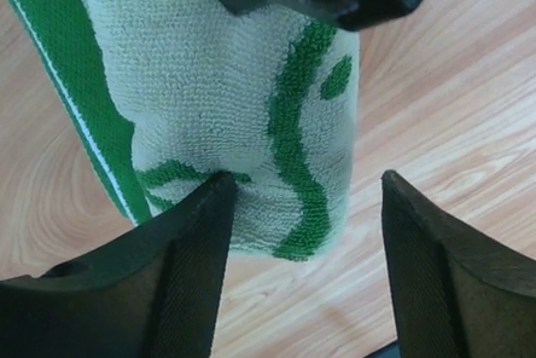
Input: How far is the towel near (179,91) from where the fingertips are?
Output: It's 5.3 cm.
